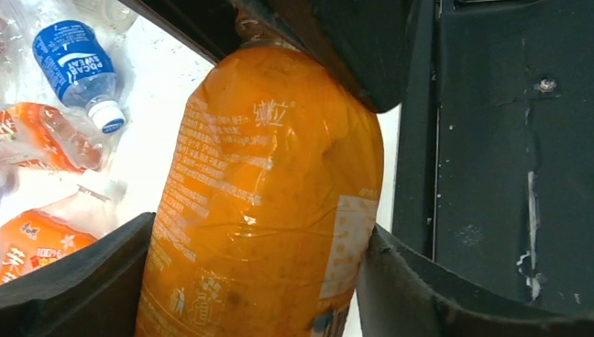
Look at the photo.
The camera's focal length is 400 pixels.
depth at the spot at pixel 115,207: 364 mm
the spot at pixel 210,215 depth estimate: 89 mm
distance camera to the spot at pixel 485,322: 47 mm
